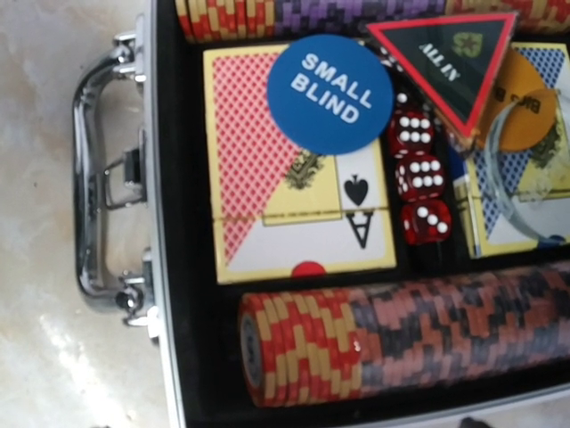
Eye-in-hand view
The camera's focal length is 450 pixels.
### Estimate the true distance between the blue round button near (x=329, y=86) and the red-backed card deck near (x=297, y=213). [cm] Answer in a sentence.
distance from the blue round button near (x=329, y=86) to the red-backed card deck near (x=297, y=213) is roughly 4.9 cm

### Compared to 3.4 cm, is the blue round button near (x=329, y=86) wider?
Yep

### what depth is the blue round button near (x=329, y=86) at
[cm] Answer in a sentence.
The blue round button near (x=329, y=86) lies at roughly 16.7 cm from the camera.

